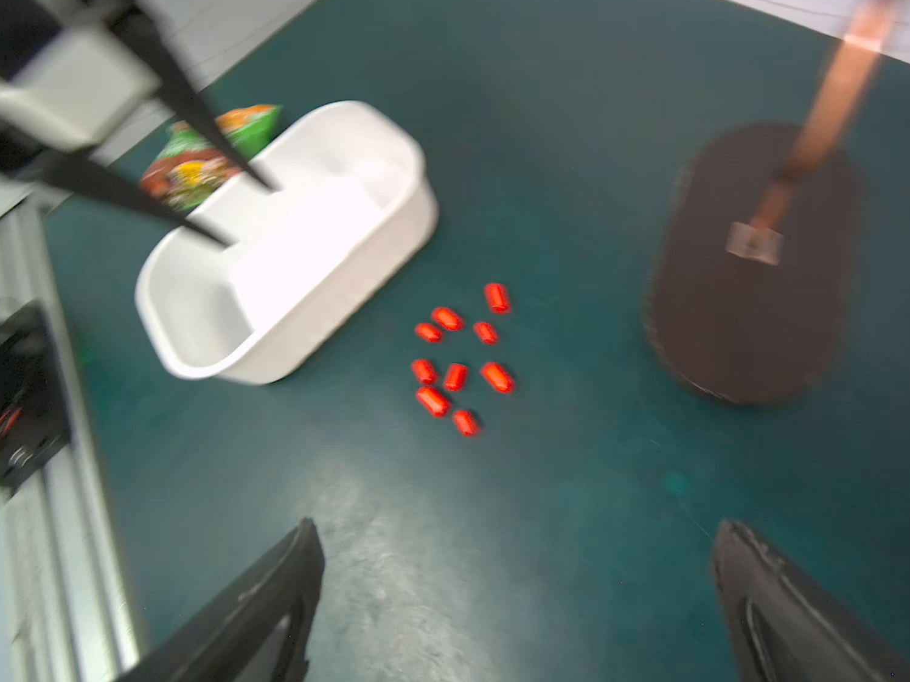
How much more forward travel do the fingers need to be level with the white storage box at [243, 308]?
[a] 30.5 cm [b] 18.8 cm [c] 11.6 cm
a
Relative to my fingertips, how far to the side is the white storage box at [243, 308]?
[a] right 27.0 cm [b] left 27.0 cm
b
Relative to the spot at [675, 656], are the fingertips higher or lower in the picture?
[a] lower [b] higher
b
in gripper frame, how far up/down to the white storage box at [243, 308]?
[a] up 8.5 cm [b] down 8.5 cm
b
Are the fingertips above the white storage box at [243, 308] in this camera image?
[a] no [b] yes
a
